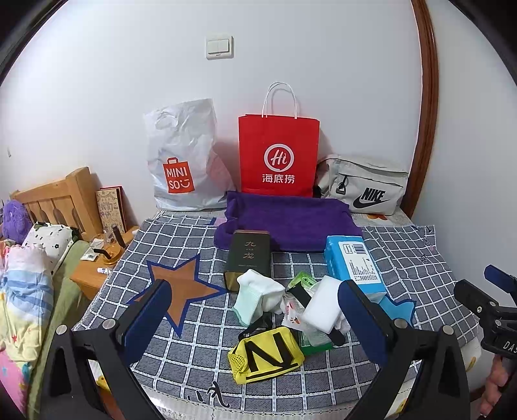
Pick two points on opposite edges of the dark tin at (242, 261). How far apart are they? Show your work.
True span ≈ 7.8 cm
Opposite edges: (226, 261), (270, 261)
Span in pixels = 270 − 226 = 44 px
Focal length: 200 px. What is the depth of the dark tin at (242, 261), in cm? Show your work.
Distance = focal length × true span / span in pixels = 200 × 7.8 / 44 = 35.5 cm
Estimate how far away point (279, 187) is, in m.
0.60
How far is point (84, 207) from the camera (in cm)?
65.9
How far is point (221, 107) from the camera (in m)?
0.57
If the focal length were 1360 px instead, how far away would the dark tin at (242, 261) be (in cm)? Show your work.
Distance = focal length × true span / span in pixels = 1360 × 7.8 / 44 = 241.1 cm
